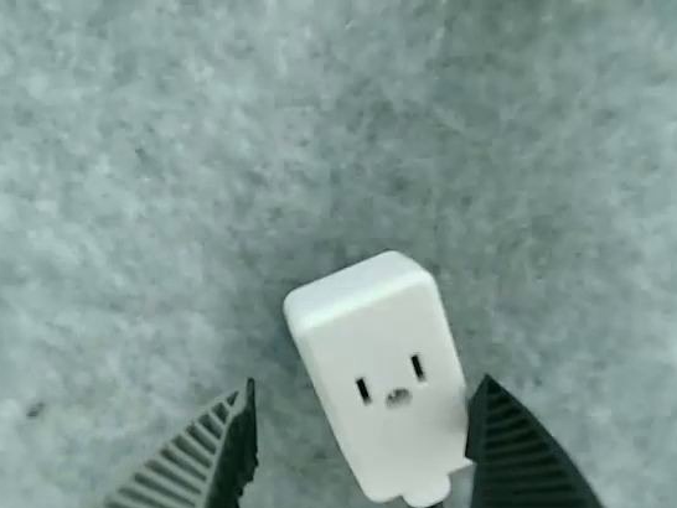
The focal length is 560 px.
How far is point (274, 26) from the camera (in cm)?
11.6
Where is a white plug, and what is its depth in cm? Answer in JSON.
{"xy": [367, 325], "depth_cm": 10.6}
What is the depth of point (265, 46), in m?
0.12
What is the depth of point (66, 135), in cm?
11.3
